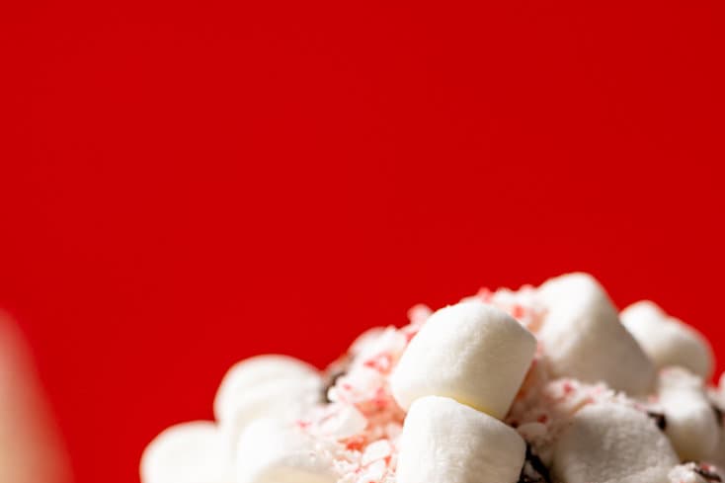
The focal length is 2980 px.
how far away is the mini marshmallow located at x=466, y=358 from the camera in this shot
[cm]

~26.8 cm.

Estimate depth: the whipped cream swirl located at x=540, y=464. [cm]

~26.9 cm.

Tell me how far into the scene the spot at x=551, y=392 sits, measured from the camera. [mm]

~277 mm.

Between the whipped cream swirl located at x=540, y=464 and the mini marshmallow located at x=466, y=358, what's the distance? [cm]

~1.2 cm.

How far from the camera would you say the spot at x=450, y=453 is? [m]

~0.261 m.

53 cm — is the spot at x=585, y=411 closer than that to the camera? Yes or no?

Yes.

